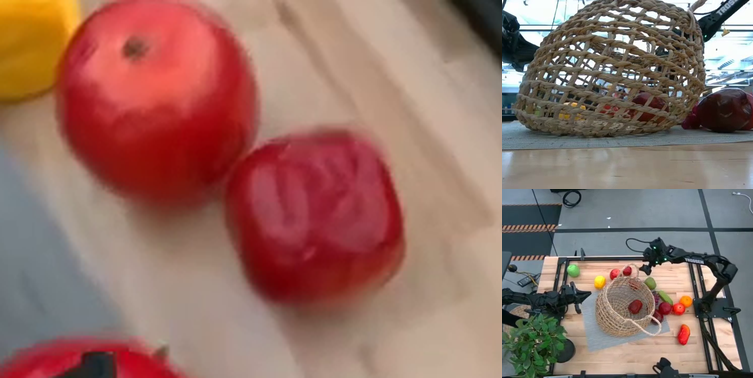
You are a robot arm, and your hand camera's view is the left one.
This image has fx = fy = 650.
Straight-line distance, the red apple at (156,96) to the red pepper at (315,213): 7.0 cm.
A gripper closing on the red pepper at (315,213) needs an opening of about 5.6 cm.
